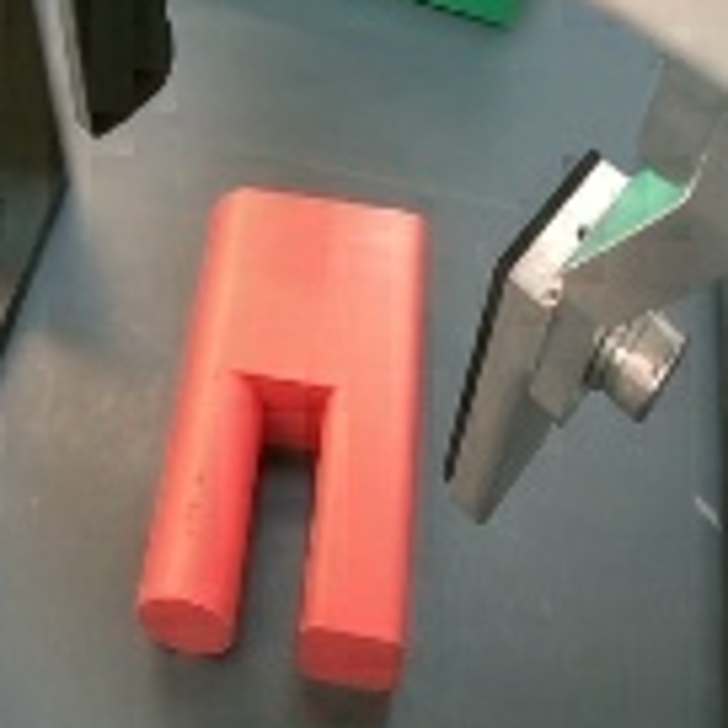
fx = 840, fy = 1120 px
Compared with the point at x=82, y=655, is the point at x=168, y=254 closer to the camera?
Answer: no
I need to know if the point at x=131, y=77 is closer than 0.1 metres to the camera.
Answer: no
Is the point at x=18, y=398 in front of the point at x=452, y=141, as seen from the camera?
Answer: yes
